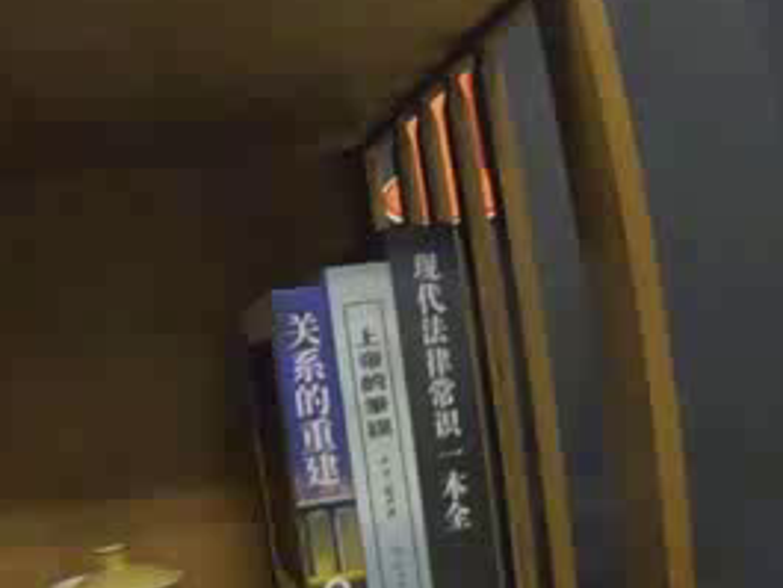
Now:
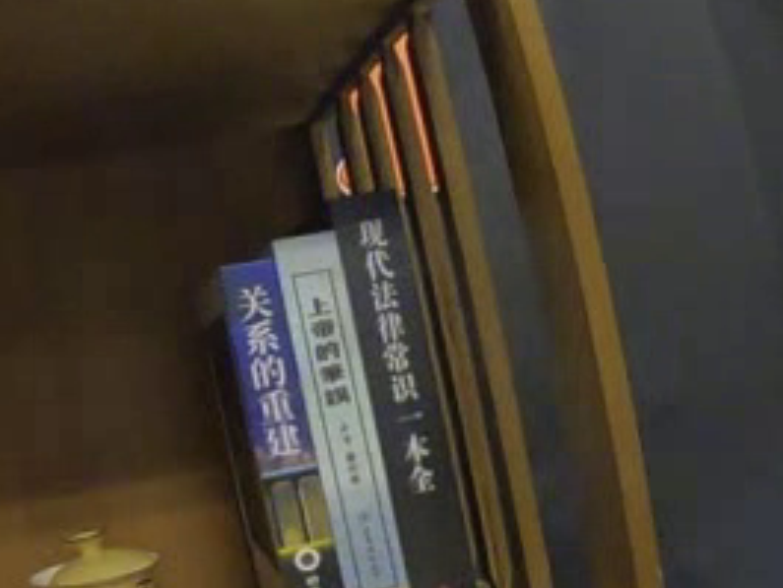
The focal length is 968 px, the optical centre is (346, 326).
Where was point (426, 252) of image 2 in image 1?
[479, 288]
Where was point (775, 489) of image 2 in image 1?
out of view
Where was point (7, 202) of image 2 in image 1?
[55, 208]
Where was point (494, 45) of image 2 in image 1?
[567, 82]
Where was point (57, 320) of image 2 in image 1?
[97, 330]
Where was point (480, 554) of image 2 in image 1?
out of view
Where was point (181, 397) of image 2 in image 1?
[218, 415]
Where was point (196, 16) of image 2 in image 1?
[265, 34]
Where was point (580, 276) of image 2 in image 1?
[639, 323]
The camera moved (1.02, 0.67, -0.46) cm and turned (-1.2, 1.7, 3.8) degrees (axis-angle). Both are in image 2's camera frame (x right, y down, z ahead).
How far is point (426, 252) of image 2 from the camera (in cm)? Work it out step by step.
Same point in image 1: (479, 288)
Lens distortion: too large to triangulate
Depth ≈ 52.9 cm
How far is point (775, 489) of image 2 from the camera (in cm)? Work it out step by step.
Same point in image 1: out of view, so can't triangulate
Depth ≈ 136.2 cm
